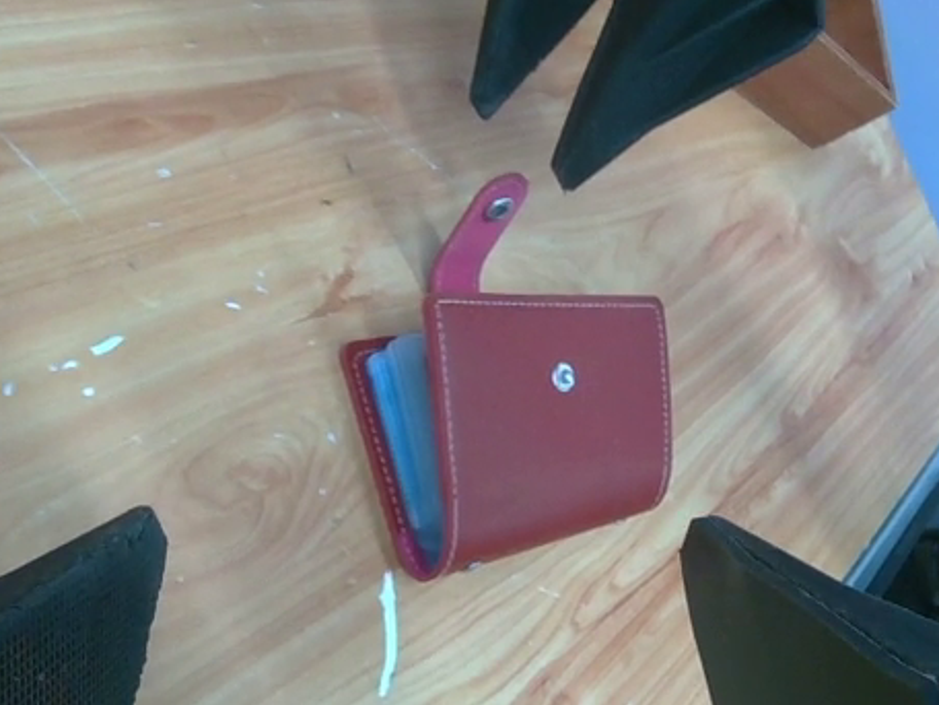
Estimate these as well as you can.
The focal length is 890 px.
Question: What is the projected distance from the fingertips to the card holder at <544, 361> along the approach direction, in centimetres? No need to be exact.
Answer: about 10 centimetres

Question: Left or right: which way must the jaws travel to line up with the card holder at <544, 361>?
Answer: right

